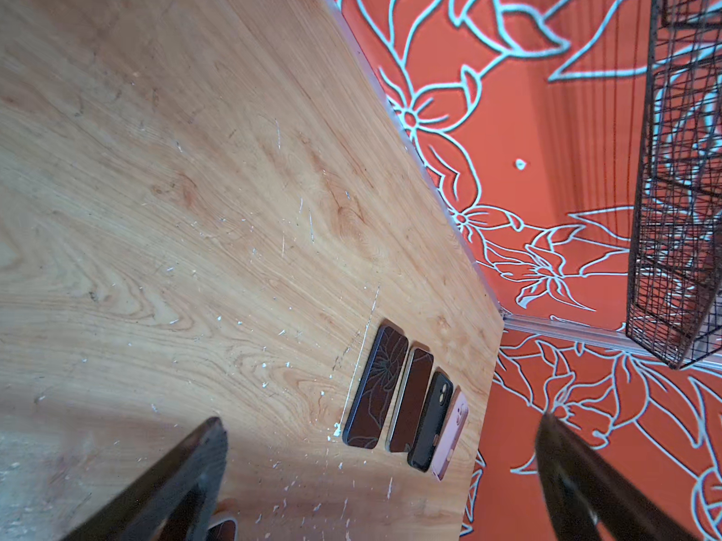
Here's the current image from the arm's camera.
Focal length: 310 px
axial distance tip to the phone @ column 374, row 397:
22.7 centimetres
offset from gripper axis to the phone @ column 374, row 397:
right by 0.1 centimetres / down by 25.3 centimetres
